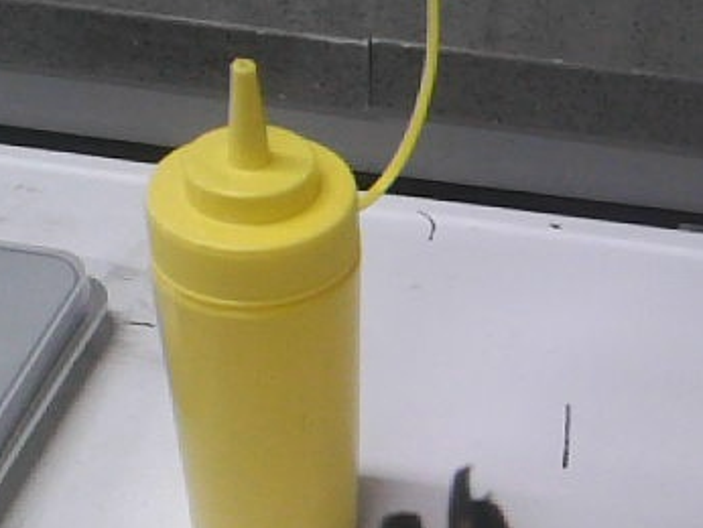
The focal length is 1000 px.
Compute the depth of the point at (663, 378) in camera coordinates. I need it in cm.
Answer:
The point at (663, 378) sits about 46.1 centimetres away.
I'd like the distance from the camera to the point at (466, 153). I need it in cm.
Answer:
Its depth is about 55.9 centimetres.
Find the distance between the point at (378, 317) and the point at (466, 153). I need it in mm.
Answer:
121 millimetres or so.
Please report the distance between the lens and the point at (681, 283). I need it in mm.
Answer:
Roughly 516 millimetres.
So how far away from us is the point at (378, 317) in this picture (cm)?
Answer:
About 49.5 centimetres from the camera.
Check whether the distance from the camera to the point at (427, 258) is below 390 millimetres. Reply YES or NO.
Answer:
NO
